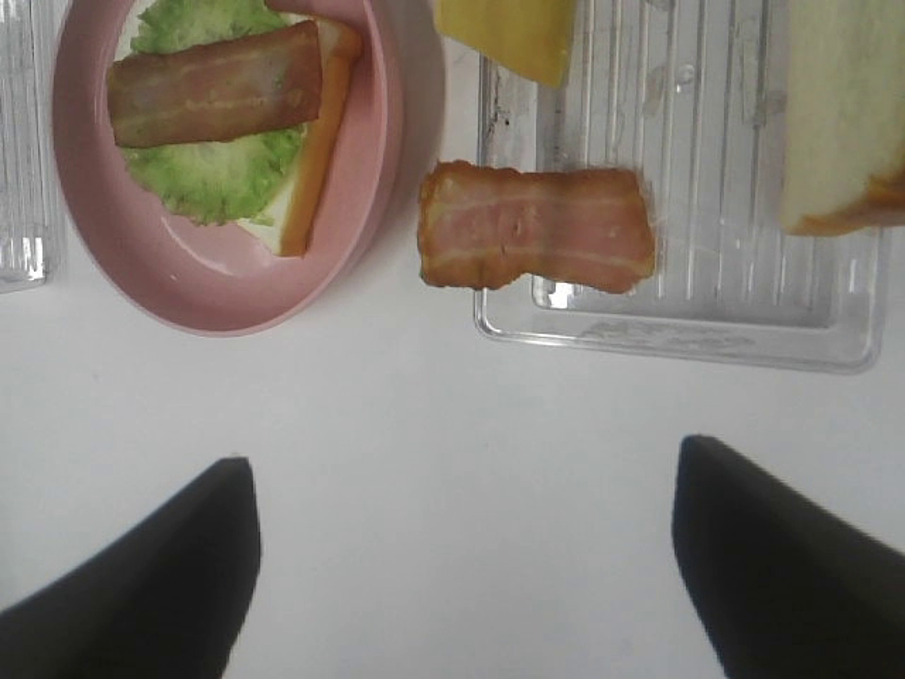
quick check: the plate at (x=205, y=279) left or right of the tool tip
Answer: left
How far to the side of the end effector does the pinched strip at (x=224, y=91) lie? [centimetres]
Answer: left: 10.1
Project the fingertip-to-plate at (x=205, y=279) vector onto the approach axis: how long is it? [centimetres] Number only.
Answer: 25.8
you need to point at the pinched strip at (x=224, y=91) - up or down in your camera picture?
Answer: up
